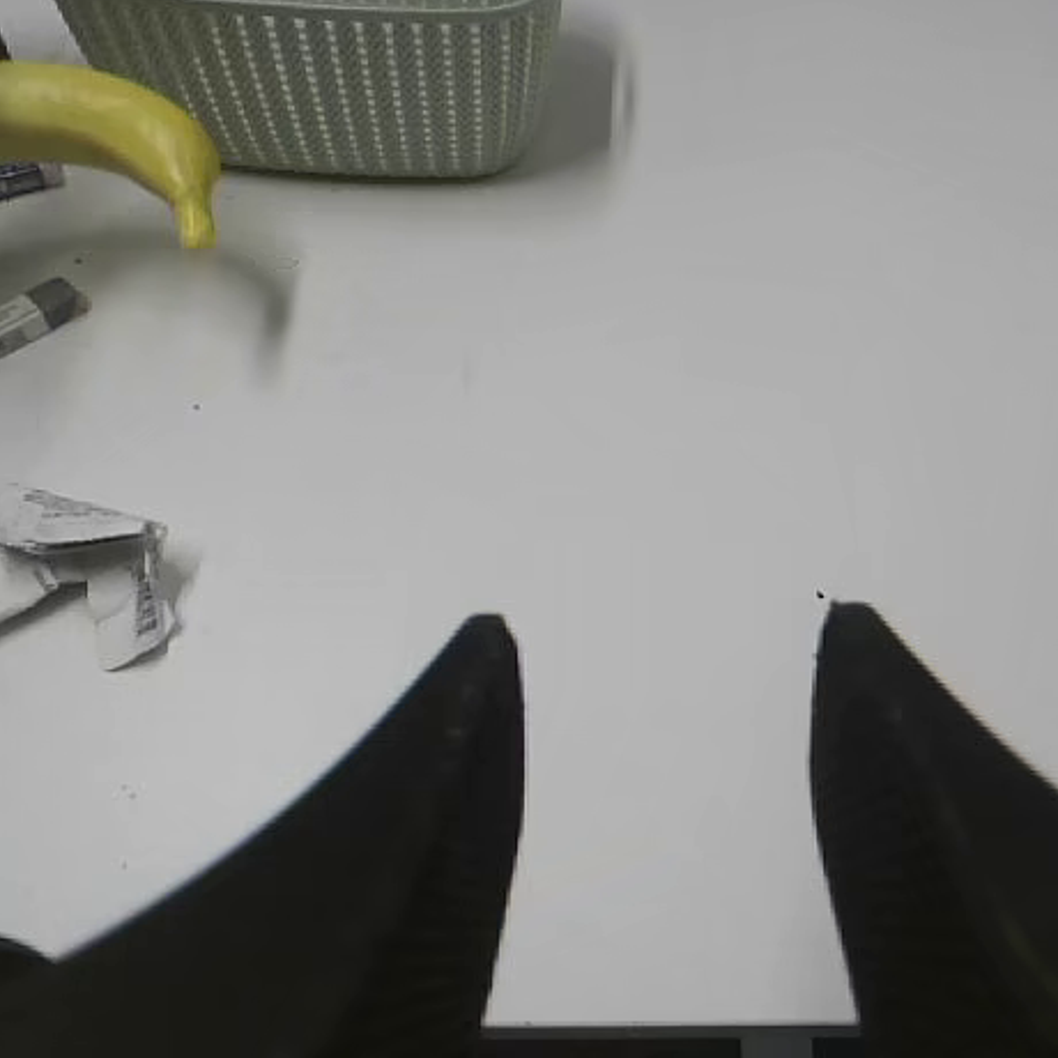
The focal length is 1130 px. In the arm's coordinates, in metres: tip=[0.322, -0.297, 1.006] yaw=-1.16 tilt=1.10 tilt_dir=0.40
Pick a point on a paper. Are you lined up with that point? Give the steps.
Paper: pixel (24, 546)
Where the gripper would land if lowered straight down: below the picture
Error right in the picture ≈ -0.199 m
Error up in the picture ≈ 0.154 m
Picture right, in the arm's axes = (cos(yaw), sin(yaw)) = (cos(-1.16), sin(-1.16)) = (0.399, -0.917)
Picture up, in the arm's axes = (-sin(yaw), cos(yaw)) = (0.917, 0.399)
Move = error right × picture right + error up × picture up = -0.199 × (0.399, -0.917) + 0.154 × (0.917, 0.399) = (0.062, 0.244) m
Target = tip + move = (0.322, -0.297) + (0.062, 0.244) = (0.384, -0.053) m
Distance to move = √(0.062² + 0.244²) = 0.252 m
Lined up (within 0.02 m)? 0.252 ≥ 0.02, so no
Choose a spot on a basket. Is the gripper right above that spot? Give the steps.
Basket: pixel (320, 63)
Where the gripper would land if lowered straight down: below the picture
Error right in the picture ≈ -0.131 m
Error up in the picture ≈ 0.353 m
Picture right, in the arm's axes = (cos(yaw), sin(yaw)) = (cos(-1.16), sin(-1.16)) = (0.399, -0.917)
Picture up, in the arm's axes = (-sin(yaw), cos(yaw)) = (0.917, 0.399)
Move = error right × picture right + error up × picture up = -0.131 × (0.399, -0.917) + 0.353 × (0.917, 0.399) = (0.271, 0.261) m
Target = tip + move = (0.322, -0.297) + (0.271, 0.261) = (0.593, -0.036) m
Distance to move = √(0.271² + 0.261²) = 0.376 m
Lined up (within 0.02 m)? 0.376 ≥ 0.02, so no
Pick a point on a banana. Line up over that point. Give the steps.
Banana: pixel (8, 109)
Where the gripper would land if lowered straight down: below the picture
Error right in the picture ≈ -0.224 m
Error up in the picture ≈ 0.290 m
Picture right, in the arm's axes = (cos(yaw), sin(yaw)) = (cos(-1.16), sin(-1.16)) = (0.399, -0.917)
Picture up, in the arm's axes = (-sin(yaw), cos(yaw)) = (0.917, 0.399)
Move = error right × picture right + error up × picture up = -0.224 × (0.399, -0.917) + 0.290 × (0.917, 0.399) = (0.177, 0.321) m
Target = tip + move = (0.322, -0.297) + (0.177, 0.321) = (0.499, 0.024) m
Distance to move = √(0.177² + 0.321²) = 0.367 m
Lined up before the move (within 0.02 m)? 0.367 ≥ 0.02, so no
